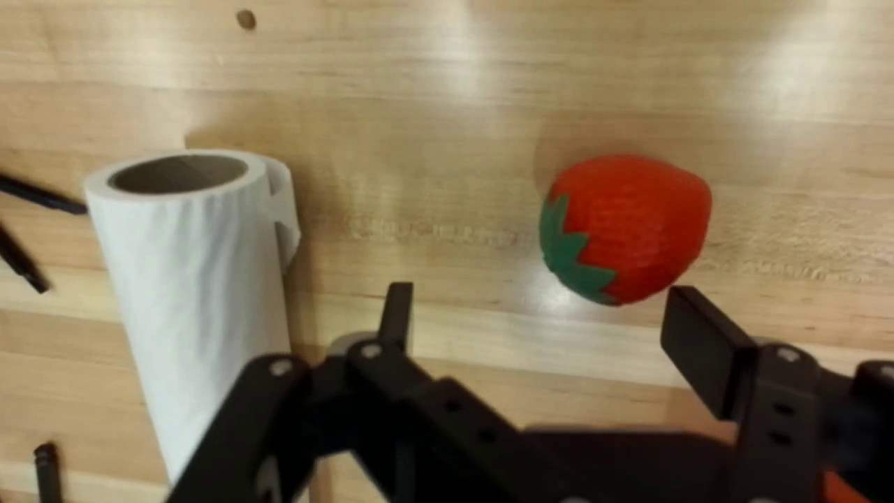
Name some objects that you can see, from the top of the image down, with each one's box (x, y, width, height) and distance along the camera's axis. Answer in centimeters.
1. white paper towel roll: [85, 150, 215, 331], 15.4 cm
2. red toy strawberry: [540, 155, 171, 150], 13.7 cm
3. black pen: [0, 175, 87, 39], 20.7 cm

